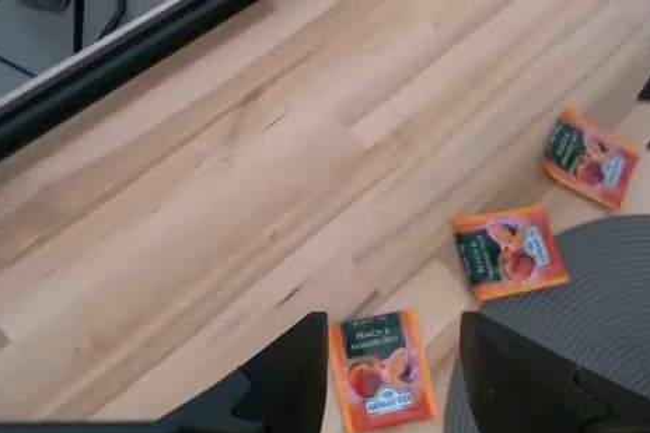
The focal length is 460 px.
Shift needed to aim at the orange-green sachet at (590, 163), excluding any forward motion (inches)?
The in-plane displacement between the gripper axis and the orange-green sachet at (590, 163) amounts to 7.2 in right and 0.0 in up.
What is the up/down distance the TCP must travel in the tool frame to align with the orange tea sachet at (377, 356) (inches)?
The gripper's vertical error to the orange tea sachet at (377, 356), expressed in its own frame, is 4.6 in down.
